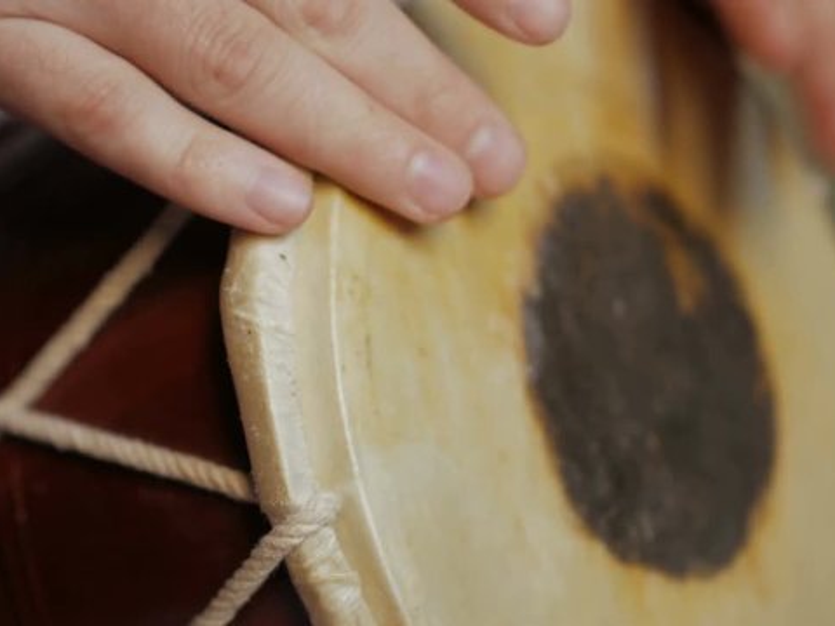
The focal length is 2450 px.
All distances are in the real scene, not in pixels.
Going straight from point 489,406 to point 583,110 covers 3 inches.
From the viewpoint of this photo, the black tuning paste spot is 21 inches away.
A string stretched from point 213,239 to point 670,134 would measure 5 inches.
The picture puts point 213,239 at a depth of 20 inches.
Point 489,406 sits 19 inches from the camera.
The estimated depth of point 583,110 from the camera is 21 inches.
